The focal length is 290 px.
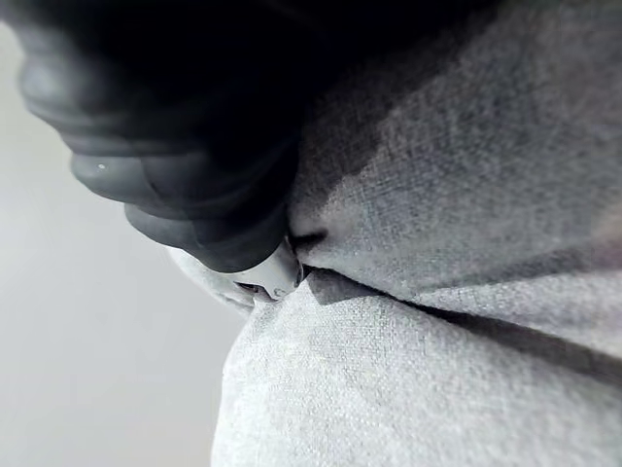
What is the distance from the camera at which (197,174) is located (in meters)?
0.061

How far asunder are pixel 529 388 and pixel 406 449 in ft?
0.102

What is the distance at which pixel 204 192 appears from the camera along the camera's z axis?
66 mm

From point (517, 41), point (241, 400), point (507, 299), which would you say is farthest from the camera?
point (241, 400)

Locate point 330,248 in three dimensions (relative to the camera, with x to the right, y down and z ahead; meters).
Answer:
(0.007, 0.001, 0.075)

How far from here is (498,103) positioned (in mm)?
51

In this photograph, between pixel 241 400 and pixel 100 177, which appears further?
pixel 241 400

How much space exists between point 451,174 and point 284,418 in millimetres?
78

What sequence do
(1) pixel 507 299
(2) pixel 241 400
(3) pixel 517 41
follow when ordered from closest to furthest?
(3) pixel 517 41 < (1) pixel 507 299 < (2) pixel 241 400

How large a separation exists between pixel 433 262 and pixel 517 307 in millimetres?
21

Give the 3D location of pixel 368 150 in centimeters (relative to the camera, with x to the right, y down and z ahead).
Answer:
(1.4, -2.0, 6.4)

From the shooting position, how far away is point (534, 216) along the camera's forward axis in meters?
0.059

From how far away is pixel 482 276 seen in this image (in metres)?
0.072

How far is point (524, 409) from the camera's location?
0.206ft

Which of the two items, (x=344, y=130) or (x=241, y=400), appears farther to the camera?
(x=241, y=400)

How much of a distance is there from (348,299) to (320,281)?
0.014 meters

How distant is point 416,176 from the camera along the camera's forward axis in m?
0.064

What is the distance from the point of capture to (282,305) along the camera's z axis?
0.108m

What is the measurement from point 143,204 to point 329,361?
0.205ft

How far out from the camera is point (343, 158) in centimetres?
6.7

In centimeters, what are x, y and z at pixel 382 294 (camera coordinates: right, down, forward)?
(2.1, 1.3, 8.1)

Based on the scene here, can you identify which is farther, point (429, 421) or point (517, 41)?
point (429, 421)

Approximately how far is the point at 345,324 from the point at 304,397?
0.023 m
